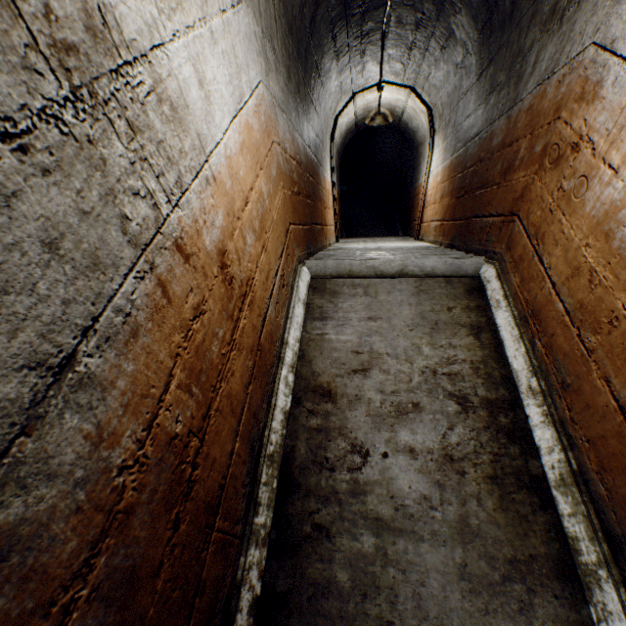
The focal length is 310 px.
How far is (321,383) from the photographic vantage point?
2.30m

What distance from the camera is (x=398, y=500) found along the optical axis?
1782mm

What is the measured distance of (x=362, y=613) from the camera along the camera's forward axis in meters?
1.50

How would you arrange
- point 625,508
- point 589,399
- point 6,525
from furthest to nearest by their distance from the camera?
1. point 589,399
2. point 625,508
3. point 6,525

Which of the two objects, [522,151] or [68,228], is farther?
[522,151]

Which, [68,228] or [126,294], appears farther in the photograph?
[126,294]

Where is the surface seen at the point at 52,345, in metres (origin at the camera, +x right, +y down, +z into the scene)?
(-0.51, 0.06, 0.61)

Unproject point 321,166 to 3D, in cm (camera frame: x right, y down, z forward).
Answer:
(12, -204, 438)

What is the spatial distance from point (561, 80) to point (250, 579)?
3176mm

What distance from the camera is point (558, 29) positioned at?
182 centimetres

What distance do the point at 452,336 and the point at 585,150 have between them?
1.35 m

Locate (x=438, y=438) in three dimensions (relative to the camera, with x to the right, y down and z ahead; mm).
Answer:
(789, 789, 1966)

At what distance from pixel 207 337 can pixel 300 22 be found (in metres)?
2.77

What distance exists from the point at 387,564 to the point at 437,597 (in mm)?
251

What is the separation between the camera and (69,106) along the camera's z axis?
0.64 meters

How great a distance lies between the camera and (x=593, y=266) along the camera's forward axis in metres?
1.53

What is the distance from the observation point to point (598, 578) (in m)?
1.42

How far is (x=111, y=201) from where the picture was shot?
2.45 feet

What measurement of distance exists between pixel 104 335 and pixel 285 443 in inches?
62.2

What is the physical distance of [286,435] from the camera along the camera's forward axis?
208 cm

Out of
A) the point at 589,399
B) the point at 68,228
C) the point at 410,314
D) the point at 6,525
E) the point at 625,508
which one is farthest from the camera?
the point at 410,314

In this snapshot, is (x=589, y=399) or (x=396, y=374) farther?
(x=396, y=374)

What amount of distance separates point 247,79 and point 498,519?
266cm
